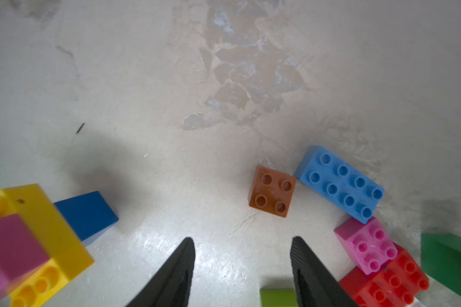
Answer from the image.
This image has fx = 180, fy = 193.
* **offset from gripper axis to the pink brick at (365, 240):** Right: 100 millimetres, down: 40 millimetres
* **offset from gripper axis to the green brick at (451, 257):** Right: 165 millimetres, down: 47 millimetres
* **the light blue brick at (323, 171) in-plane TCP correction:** Right: 65 millimetres, up: 7 millimetres
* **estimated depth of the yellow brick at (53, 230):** 112 millimetres
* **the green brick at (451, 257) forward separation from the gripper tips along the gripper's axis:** 29 millimetres
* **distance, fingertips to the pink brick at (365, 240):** 114 millimetres
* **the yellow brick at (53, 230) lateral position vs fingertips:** Left: 121 millimetres
